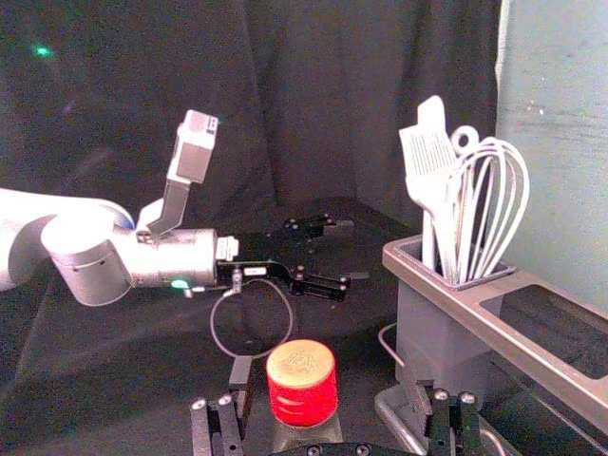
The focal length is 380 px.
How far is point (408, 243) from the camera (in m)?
0.27
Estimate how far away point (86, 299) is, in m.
0.35
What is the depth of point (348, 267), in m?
0.59
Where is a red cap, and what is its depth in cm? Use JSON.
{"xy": [300, 366], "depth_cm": 15.5}
